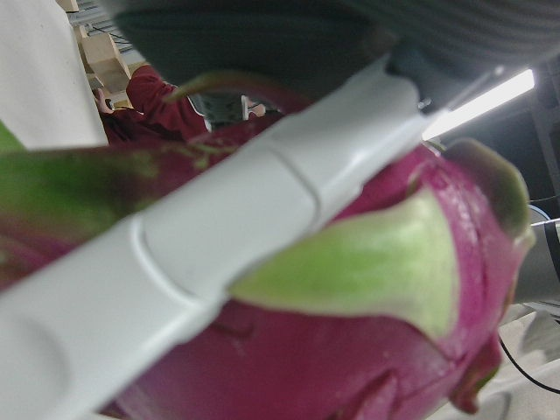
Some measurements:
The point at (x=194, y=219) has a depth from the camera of 0.062 meters.
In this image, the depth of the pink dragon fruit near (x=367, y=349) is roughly 0.080 meters.
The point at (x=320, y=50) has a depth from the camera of 0.085 meters.
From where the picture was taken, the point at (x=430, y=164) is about 0.088 meters away.
